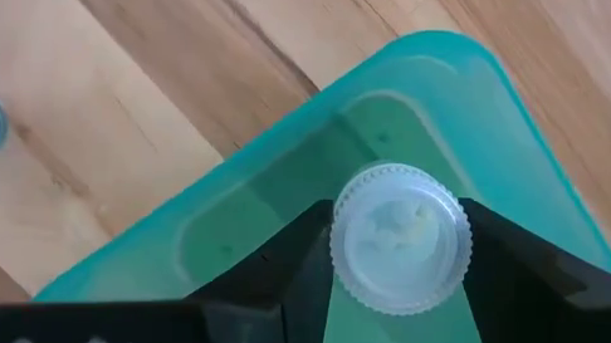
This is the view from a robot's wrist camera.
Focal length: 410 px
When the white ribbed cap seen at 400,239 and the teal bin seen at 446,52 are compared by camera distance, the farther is the teal bin.
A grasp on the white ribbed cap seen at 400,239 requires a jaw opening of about 3.1 centimeters.
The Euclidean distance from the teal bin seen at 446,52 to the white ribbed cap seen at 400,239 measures 9.4 centimeters.
